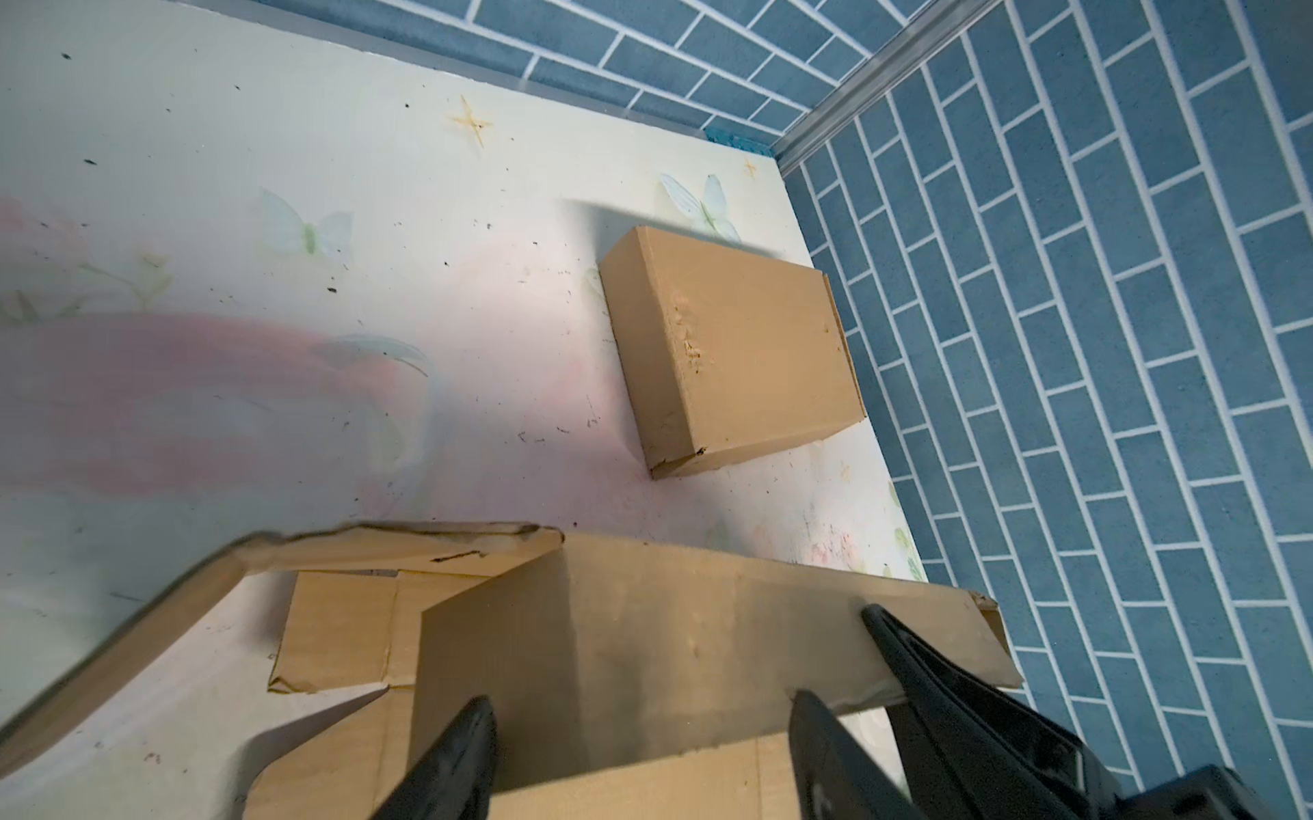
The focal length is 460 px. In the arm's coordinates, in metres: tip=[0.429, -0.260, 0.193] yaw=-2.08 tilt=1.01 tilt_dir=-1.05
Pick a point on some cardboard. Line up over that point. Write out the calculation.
Cardboard: at (636, 650)
Where the gripper would land: (634, 715)
Gap right in the image ≈ 0.003 m
Gap up in the image ≈ 0.011 m
Image right, in the arm's axes = (cos(yaw), sin(yaw)) = (cos(-2.08), sin(-2.08)) = (-0.487, -0.873)
Image up, in the arm's axes = (-sin(yaw), cos(yaw)) = (0.873, -0.487)
Move = gap right × image right + gap up × image up = 0.003 × (-0.487, -0.873) + 0.011 × (0.873, -0.487) = (0.008, -0.008) m
Target = tip + move = (0.429, -0.260) + (0.008, -0.008) = (0.437, -0.268) m
Length of the move = √(0.008² + (-0.008)²) = 0.011 m
Lined up before moving (within 0.02 m)? 0.011 < 0.02, so yes
